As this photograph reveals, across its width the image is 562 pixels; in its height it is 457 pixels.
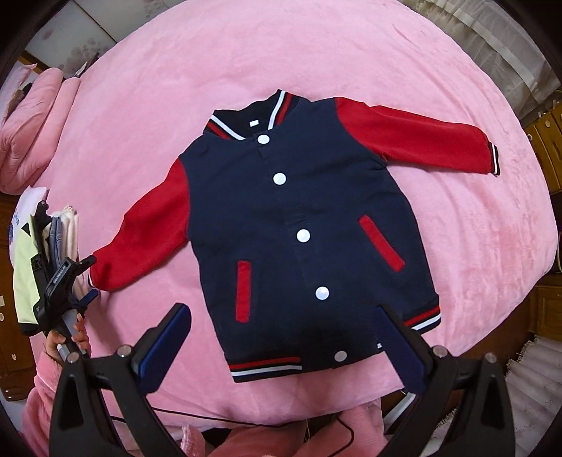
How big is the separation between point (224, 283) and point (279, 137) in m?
0.222

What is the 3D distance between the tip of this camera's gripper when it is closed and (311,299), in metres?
0.146

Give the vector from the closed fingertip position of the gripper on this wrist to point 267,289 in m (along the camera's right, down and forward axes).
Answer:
(-0.020, 0.025, 0.148)

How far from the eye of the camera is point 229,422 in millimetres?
284

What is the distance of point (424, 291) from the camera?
0.779ft

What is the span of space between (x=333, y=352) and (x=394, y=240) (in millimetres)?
167

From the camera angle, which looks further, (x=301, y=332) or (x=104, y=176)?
(x=104, y=176)

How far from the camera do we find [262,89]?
1.035ft

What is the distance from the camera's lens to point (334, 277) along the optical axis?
0.863 feet

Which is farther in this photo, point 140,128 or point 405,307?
point 140,128

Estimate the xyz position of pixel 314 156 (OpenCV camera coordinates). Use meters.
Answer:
(0.045, -0.118, 0.279)

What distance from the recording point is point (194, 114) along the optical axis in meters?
0.334

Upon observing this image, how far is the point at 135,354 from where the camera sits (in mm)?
68

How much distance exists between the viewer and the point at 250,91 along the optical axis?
0.319 m

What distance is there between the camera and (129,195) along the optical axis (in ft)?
1.114

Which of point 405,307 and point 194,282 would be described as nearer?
point 405,307

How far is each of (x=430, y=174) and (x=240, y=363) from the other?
39.8cm

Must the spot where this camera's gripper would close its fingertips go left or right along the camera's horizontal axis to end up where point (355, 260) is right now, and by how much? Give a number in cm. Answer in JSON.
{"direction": "right", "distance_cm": 9.2}

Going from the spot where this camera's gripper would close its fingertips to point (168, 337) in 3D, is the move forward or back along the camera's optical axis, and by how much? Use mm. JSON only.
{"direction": "back", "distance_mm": 41}

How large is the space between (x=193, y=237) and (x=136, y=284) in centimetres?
15.8

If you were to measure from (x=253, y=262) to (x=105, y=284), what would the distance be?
316 mm

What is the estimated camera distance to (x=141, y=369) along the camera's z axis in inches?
2.46

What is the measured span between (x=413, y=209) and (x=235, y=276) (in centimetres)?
26.3

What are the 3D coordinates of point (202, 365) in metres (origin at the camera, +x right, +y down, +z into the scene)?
(-0.126, 0.196, 0.288)

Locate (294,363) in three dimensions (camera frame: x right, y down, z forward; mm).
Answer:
(17, 165, 263)
